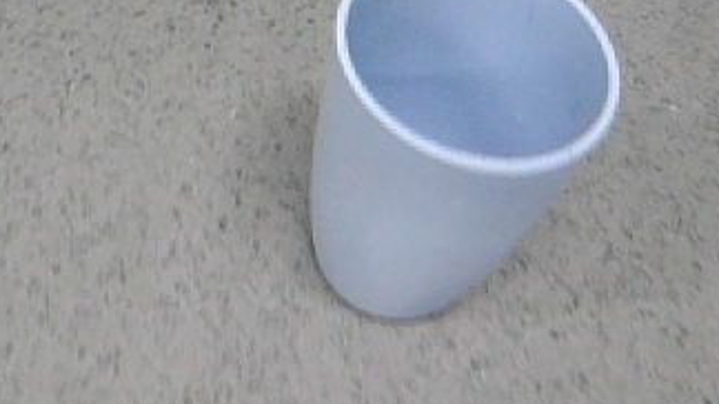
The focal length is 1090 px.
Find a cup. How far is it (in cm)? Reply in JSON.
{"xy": [473, 72], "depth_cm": 34.1}
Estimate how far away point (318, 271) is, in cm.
36.1
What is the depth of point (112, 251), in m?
0.349
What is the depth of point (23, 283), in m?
0.337
